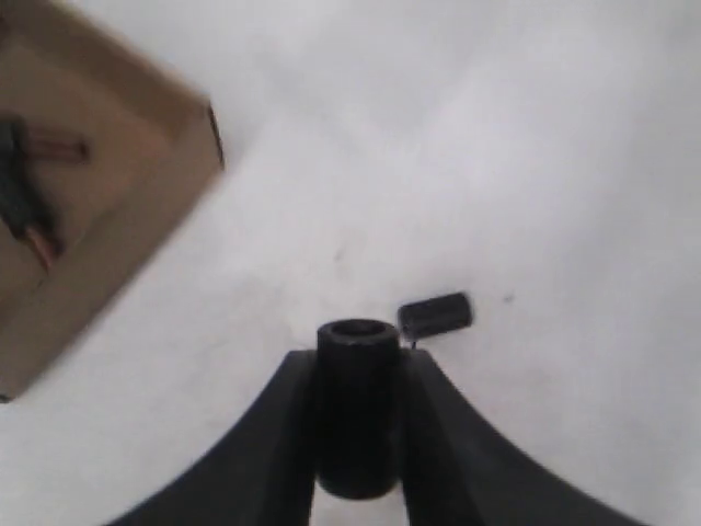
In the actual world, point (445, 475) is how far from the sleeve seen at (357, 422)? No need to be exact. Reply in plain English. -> From point (445, 475) to the sleeve seen at (357, 422) it is 3cm.
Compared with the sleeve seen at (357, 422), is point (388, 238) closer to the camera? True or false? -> false
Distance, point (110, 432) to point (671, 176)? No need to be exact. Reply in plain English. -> The straight-line distance between point (110, 432) and point (671, 176) is 40cm.
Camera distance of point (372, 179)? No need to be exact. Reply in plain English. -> Seen from the camera, point (372, 179) lies at a depth of 36cm.
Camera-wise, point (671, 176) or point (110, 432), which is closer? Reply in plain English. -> Of point (671, 176) and point (110, 432), the one in front from the camera's view is point (110, 432).
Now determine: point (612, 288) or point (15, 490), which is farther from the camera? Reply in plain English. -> Of point (612, 288) and point (15, 490), the one sitting further away is point (612, 288).
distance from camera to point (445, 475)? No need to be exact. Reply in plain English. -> The distance from the camera to point (445, 475) is 7cm.
